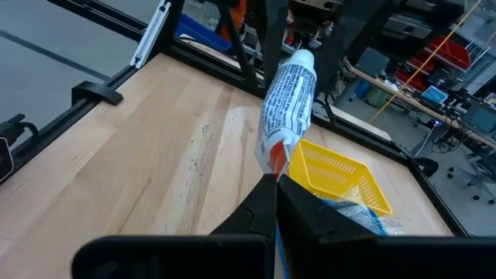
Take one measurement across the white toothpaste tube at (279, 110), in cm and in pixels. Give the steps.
Real span ≈ 2.3 cm
Edge pixels: (263, 106), (310, 120)
Span in the image = √((310 - 263)² + (120 - 106)²) = 49 px
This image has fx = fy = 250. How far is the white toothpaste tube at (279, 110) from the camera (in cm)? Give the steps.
Distance = focal length · real span / span in the image = 250 · 2.3 / 49 = 11.7 cm
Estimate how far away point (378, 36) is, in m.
0.20
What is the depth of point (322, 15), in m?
0.19
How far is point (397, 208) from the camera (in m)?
0.51
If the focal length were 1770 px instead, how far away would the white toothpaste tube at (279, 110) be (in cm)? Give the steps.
Distance = focal length · real span / span in the image = 1770 · 2.3 / 49 = 83.1 cm
